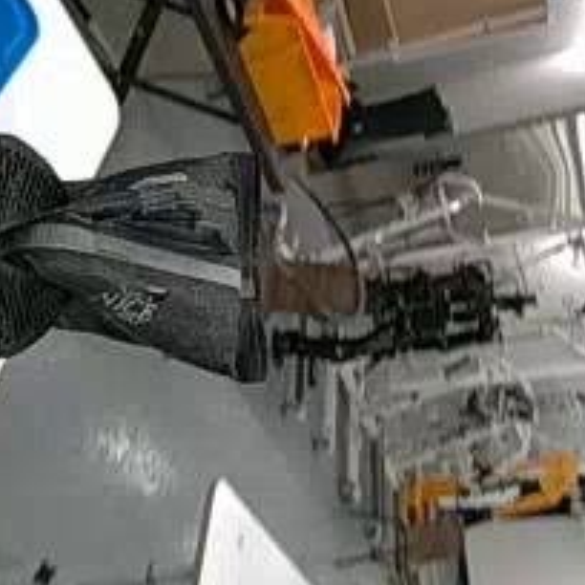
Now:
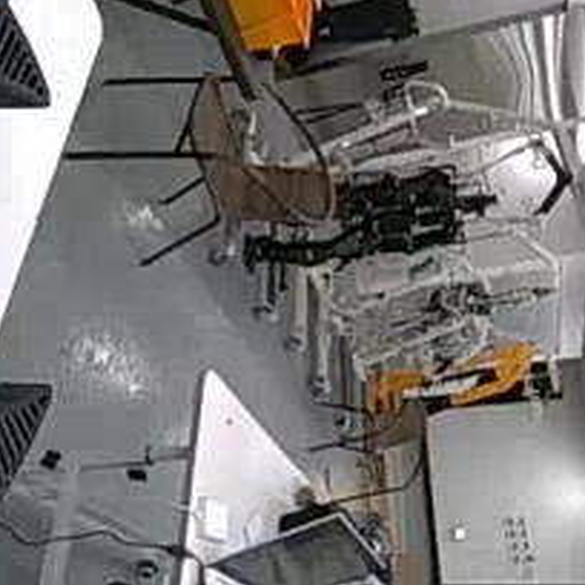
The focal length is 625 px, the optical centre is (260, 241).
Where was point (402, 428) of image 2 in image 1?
[438, 542]
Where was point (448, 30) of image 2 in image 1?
[481, 127]
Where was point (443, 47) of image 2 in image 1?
[475, 143]
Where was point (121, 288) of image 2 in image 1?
[141, 381]
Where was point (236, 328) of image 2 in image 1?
[262, 428]
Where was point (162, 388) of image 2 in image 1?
[178, 489]
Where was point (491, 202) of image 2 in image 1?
[530, 302]
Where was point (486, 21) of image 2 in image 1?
[518, 119]
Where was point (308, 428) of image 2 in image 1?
[337, 539]
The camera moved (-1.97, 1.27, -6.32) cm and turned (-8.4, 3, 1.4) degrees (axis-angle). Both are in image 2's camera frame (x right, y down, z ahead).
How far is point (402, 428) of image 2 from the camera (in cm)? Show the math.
Same point in image 1: (438, 542)
Lens distortion: small
Without the rotation = (438, 542) rotated by (8.4, -3, -1.4) degrees = (400, 429)
Shift in x = 400 - 402 = -2 px, too small to triangulate
Estimated depth ≈ 453.7 cm
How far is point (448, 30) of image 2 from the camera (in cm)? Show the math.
Same point in image 1: (481, 127)
Lens distortion: small
Without the rotation = (481, 127) rotated by (8.4, -3, -1.4) degrees = (449, 27)
Shift in y = 27 - 30 = -3 px, too small to triangulate
Estimated depth ≈ 486.3 cm
